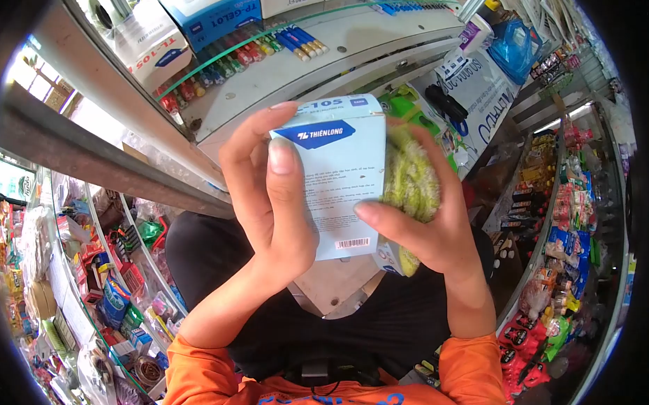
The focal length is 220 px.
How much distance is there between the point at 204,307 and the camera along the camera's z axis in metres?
0.216

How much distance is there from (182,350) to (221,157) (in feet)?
0.911

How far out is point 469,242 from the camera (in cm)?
15.9

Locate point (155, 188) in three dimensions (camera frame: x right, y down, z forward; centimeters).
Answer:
(-12.2, -1.1, 12.0)

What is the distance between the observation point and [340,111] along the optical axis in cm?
10.8

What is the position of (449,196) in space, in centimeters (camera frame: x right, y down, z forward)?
(9.6, -0.5, 14.5)

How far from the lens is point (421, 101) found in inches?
13.96

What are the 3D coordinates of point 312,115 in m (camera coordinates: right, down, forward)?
(-0.006, -0.047, 0.110)

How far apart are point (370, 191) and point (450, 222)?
71mm

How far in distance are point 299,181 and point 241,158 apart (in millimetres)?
36

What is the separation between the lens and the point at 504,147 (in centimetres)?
138.5

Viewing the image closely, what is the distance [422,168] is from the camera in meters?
0.133

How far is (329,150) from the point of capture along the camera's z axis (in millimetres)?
121

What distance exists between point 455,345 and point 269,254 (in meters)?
0.331

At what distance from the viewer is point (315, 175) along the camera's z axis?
0.439 feet

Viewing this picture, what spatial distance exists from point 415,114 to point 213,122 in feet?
1.075

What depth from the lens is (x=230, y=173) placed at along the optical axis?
11.7cm

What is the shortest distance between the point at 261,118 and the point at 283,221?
0.064 m
